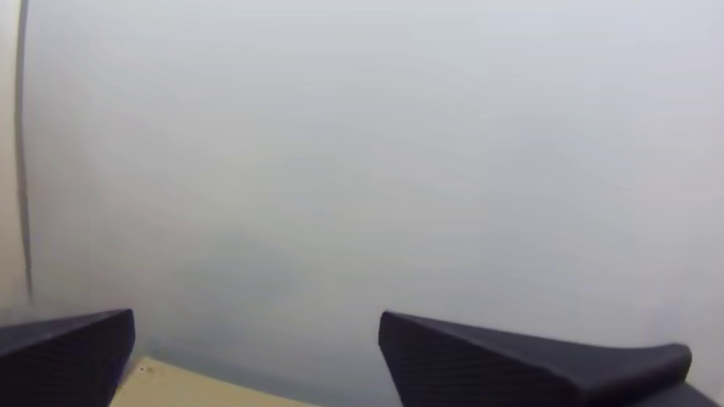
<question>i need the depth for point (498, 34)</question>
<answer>543 millimeters from the camera.</answer>
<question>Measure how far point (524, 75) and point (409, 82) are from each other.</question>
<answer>roughly 172 millimeters</answer>
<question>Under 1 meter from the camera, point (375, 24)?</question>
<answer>yes</answer>
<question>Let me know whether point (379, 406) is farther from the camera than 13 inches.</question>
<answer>yes</answer>
